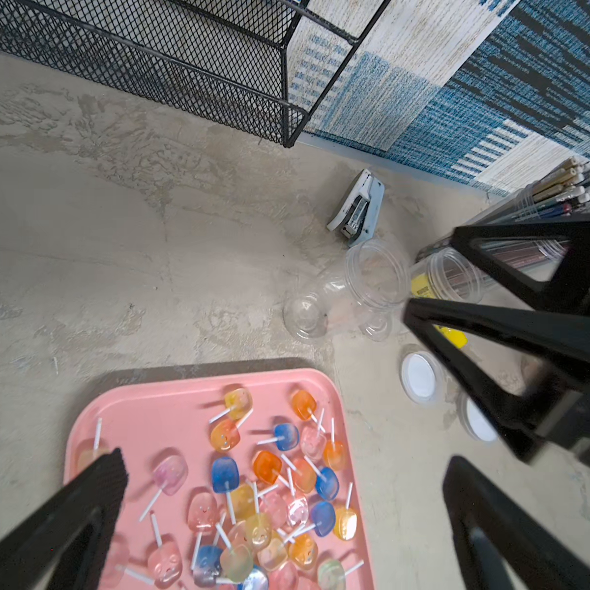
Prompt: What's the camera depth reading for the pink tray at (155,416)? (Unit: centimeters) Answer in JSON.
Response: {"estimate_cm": 24.2}

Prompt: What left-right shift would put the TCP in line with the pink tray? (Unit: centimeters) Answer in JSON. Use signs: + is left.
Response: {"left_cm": 9.5}

